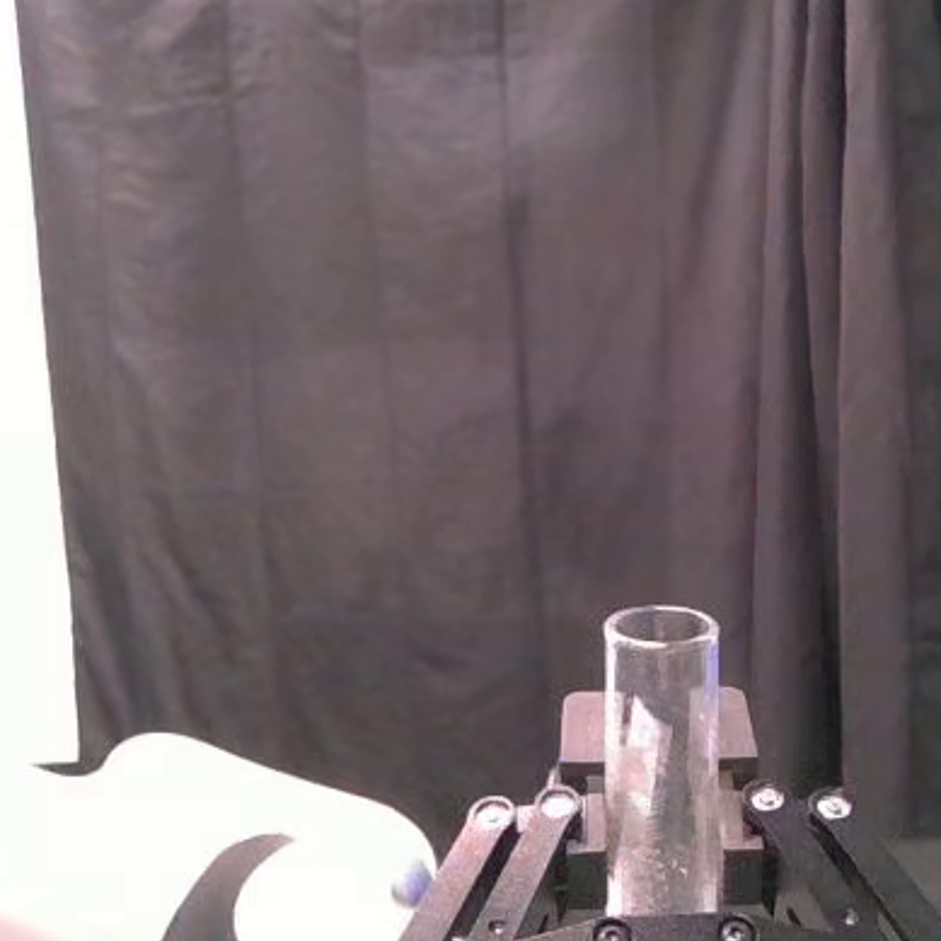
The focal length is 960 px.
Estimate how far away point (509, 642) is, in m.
1.236
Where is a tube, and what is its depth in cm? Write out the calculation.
Location: (666, 876)
Opposite edges: (605, 762), (716, 760)
Apparent size = sqrt((716 - 605)^2 + (762 - 760)^2) = 111 px
True size ≈ 1.7 cm
Distance = focal length * true size / apparent size = 960 * 1.7 / 111 = 14.7 cm
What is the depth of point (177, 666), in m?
1.330
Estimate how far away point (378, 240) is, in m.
1.249
